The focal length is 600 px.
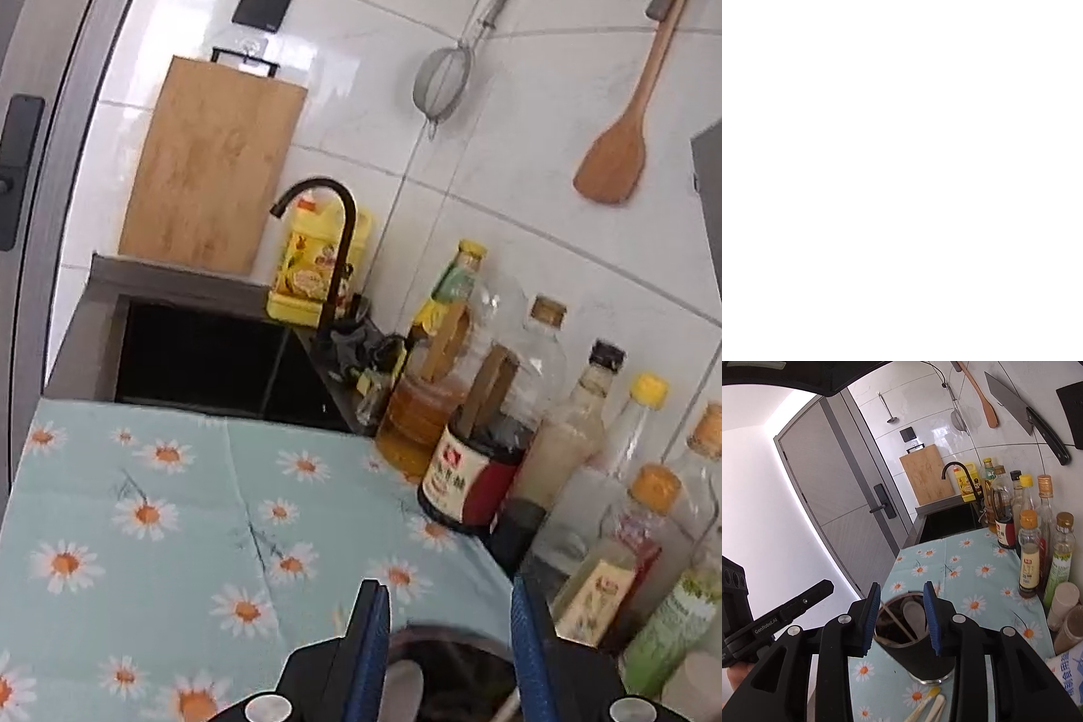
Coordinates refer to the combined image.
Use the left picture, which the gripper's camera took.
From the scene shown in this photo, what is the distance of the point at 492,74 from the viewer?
3.000ft

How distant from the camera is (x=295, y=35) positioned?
3.186ft

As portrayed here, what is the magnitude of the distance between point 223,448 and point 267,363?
1.606 ft

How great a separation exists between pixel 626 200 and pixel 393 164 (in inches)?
24.36

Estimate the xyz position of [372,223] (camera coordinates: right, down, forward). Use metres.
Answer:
(0.016, -0.261, 1.122)

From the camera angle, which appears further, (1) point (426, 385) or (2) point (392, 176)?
(2) point (392, 176)

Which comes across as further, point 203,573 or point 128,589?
point 203,573

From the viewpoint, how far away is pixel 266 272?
1.14 m

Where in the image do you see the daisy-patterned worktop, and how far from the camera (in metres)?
[139,537], 0.464 metres

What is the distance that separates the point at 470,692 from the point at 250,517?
1.107 ft

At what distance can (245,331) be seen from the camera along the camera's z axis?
1.09 metres

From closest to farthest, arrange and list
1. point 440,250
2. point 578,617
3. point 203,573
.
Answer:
1. point 578,617
2. point 203,573
3. point 440,250

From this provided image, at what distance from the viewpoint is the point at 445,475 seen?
61.8cm

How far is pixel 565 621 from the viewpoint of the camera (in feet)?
1.37

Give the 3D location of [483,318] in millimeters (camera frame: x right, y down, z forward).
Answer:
(134, -48, 659)

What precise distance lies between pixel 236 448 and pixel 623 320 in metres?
0.43

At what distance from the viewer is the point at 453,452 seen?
0.61m

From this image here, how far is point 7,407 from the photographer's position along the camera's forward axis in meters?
1.09
